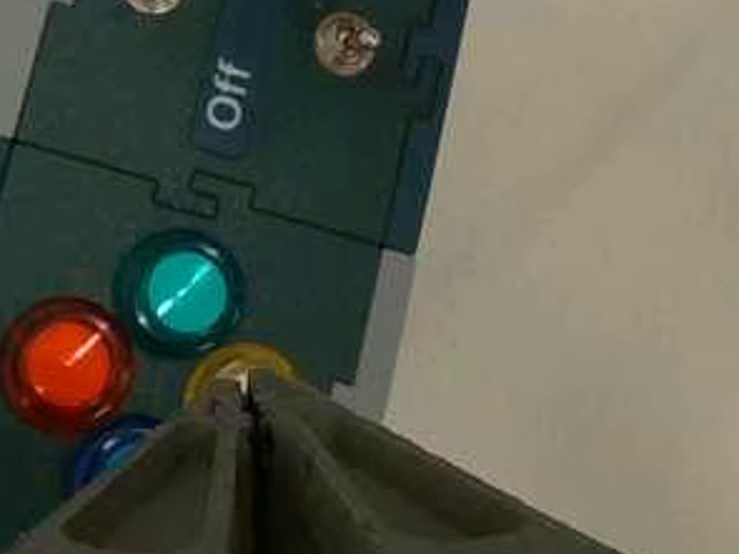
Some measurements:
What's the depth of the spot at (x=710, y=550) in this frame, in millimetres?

427

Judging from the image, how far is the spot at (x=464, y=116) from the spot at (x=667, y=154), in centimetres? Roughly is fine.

8

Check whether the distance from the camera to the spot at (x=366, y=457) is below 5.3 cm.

No.

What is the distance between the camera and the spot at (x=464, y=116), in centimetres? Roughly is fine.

40

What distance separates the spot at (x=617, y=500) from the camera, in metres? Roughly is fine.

0.41

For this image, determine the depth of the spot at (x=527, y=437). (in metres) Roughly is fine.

0.40

